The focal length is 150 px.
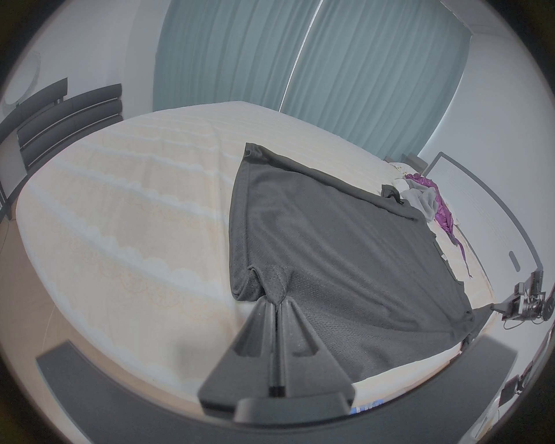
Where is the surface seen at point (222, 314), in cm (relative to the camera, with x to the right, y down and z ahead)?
(-4.1, 6.9, 9.8)

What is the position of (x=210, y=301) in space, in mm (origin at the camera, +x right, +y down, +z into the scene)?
(-51, 61, 101)

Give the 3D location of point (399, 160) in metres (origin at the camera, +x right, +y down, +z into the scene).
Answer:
(1.543, -0.773, 1.473)

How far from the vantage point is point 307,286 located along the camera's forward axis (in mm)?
122

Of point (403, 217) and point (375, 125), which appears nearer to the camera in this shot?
point (403, 217)

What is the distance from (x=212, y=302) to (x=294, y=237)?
9.9 cm

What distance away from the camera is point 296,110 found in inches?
49.95

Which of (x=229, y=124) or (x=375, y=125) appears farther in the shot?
(x=375, y=125)

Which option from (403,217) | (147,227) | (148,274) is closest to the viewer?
(148,274)

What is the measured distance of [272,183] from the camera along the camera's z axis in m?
0.229

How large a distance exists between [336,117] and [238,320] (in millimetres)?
1729

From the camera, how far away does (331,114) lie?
1.244 m

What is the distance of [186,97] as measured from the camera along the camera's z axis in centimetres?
125.4

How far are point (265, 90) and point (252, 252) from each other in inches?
65.73

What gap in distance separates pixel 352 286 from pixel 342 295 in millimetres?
18

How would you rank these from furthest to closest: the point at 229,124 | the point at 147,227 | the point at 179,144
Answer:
the point at 229,124 > the point at 179,144 > the point at 147,227

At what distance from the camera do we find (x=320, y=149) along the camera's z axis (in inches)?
19.52

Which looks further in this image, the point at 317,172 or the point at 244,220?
the point at 317,172

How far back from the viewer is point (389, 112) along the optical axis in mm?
1100

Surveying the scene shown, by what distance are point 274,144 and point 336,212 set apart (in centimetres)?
26.9

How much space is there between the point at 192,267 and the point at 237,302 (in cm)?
4.8

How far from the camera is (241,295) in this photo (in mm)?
106

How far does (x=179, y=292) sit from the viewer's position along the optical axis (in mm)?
97
